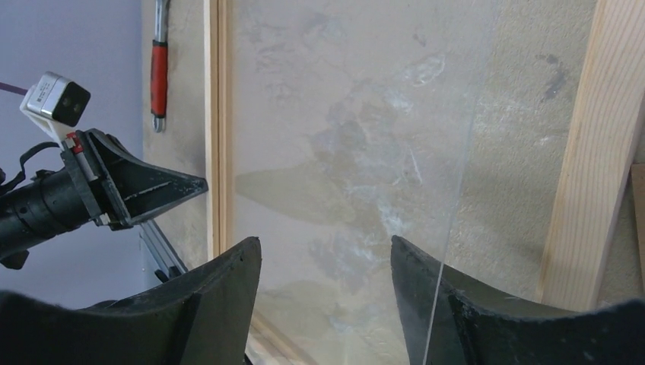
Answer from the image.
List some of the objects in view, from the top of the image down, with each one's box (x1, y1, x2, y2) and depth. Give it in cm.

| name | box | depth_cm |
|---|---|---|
| wooden plank | [536, 0, 645, 311] | 11.6 |
| wooden plank | [204, 0, 232, 260] | 35.7 |
| wooden plank | [251, 311, 317, 365] | 30.6 |

